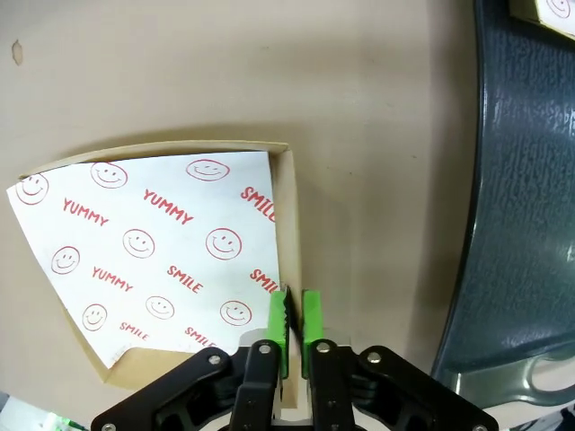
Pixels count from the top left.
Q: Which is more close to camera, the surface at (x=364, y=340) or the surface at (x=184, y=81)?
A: The surface at (x=184, y=81)
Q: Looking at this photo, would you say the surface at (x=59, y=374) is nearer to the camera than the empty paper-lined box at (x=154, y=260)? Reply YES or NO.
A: NO
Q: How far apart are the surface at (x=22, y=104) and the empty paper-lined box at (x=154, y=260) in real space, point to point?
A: 0.116 meters
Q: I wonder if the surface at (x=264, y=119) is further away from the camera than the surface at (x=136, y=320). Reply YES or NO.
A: NO
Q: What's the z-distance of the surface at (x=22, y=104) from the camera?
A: 0.124 meters
